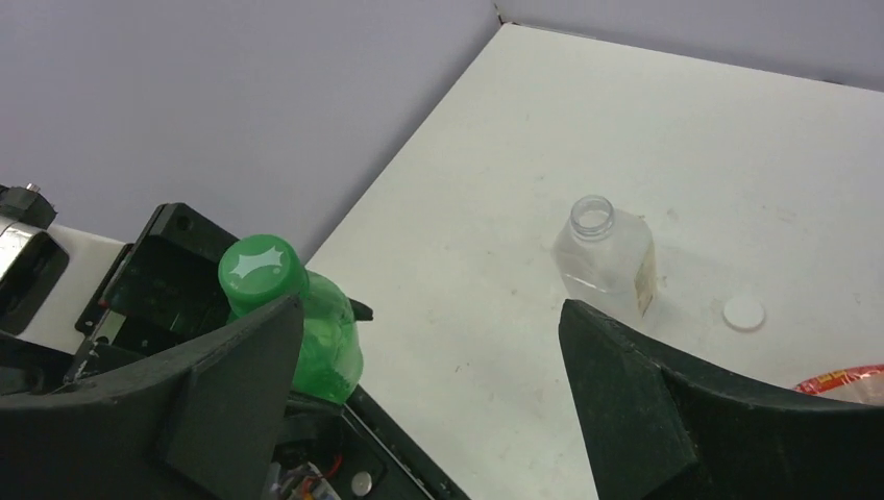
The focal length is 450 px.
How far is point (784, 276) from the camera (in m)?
0.504
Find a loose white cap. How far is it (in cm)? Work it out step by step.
Location: (744, 311)
Edge pixels: (725, 321), (760, 304)
Size in the image = √((760 - 725)² + (321 - 304)²) = 39 px
True size ≈ 4.1 cm
Distance = focal length · true size / size in the image = 450 · 4.1 / 39 = 47.3 cm
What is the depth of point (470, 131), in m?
0.808
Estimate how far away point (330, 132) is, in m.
0.756
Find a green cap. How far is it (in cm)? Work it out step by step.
Location: (261, 270)
Edge pixels: (220, 285), (298, 260)
Size in the image = √((298 - 220)² + (285 - 260)²) = 82 px
True size ≈ 2.9 cm
Distance = focal length · true size / size in the image = 450 · 2.9 / 82 = 15.9 cm
